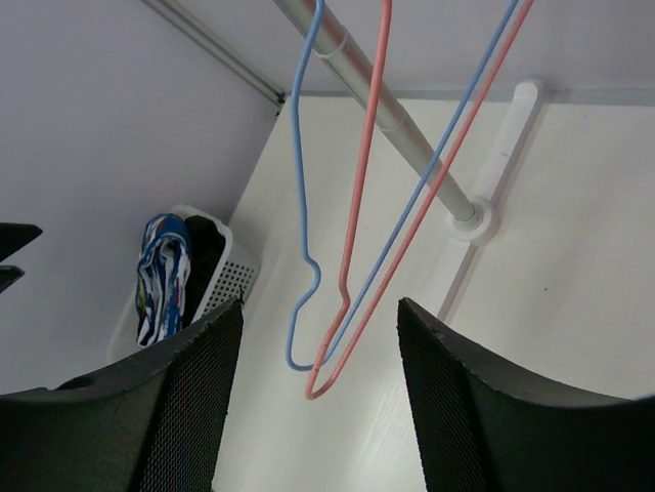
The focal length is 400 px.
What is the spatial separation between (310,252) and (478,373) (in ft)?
1.934

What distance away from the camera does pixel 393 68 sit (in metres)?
0.609

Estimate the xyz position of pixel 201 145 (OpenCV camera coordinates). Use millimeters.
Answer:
(-263, -217, 832)

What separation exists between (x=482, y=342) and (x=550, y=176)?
206 mm

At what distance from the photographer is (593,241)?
412 millimetres

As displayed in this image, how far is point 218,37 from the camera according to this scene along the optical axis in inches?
30.10

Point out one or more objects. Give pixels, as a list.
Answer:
- empty blue hanger [304, 205]

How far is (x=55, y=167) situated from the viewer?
0.674 meters

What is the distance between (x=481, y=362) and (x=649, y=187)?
0.429 meters

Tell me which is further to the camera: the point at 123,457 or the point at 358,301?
the point at 358,301

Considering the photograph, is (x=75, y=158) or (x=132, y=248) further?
(x=132, y=248)

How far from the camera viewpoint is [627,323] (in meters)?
0.373

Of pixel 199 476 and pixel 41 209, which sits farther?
pixel 41 209

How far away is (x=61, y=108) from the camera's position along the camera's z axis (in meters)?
0.656

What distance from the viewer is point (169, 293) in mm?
612

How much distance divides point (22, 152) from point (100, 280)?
0.260 m

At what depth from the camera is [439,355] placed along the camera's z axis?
0.098 metres

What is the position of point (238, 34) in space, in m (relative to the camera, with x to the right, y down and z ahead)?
(-0.160, -0.387, 0.718)
